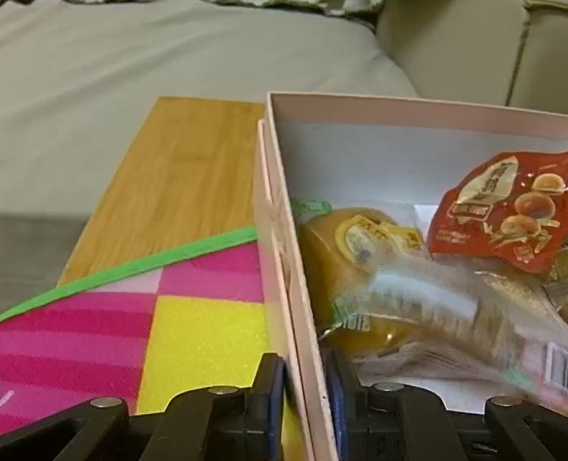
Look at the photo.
1. Find the beige sofa. Give the pixel, then the depth in inches.
(x=11, y=107), 19.1 inches
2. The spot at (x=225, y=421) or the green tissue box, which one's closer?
Not in frame
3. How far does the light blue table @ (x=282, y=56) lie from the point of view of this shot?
No light blue table visible
4. Find the play mat. Give the pixel, then the depth in inches.
(x=184, y=322), 8.3 inches
5. Tell me how far into the scene the red packet sits, measured from the camera.
About 7.9 inches
